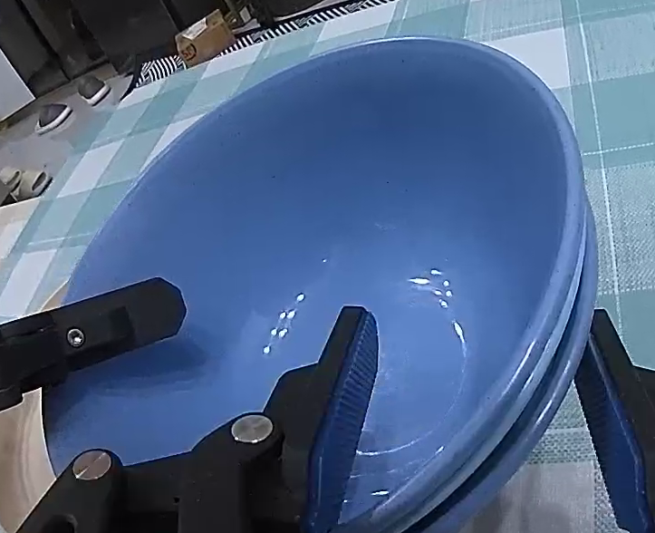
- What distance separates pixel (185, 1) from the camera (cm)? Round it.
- Around 223 cm.
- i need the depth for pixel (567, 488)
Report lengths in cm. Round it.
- Around 20 cm.
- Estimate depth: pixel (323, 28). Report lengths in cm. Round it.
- Around 58 cm.
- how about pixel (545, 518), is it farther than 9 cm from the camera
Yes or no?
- Yes.
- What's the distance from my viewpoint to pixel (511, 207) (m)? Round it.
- Around 0.16 m.
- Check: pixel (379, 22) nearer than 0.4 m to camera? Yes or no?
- No.
